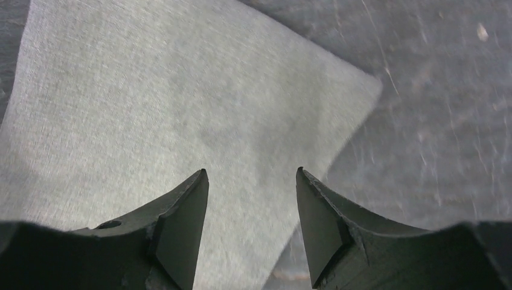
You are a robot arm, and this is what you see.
Input: State the distance between the gripper fingertips and the cloth at x=169, y=87. Use mm. Just the number.
Output: 107
